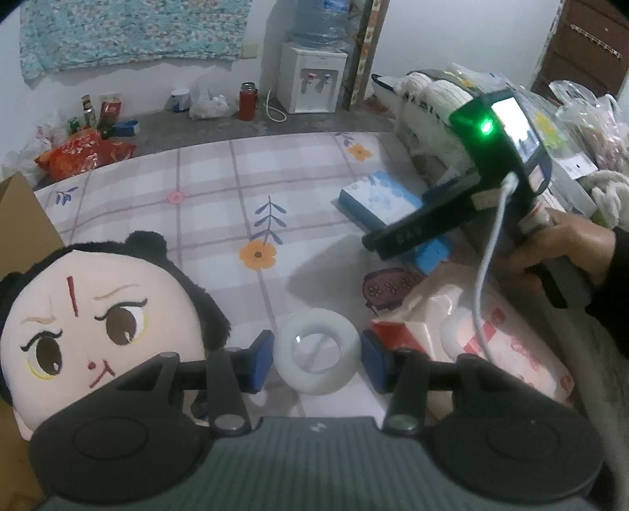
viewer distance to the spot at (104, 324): 4.3 inches
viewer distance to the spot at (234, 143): 14.8 inches
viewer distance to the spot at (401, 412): 2.5 inches
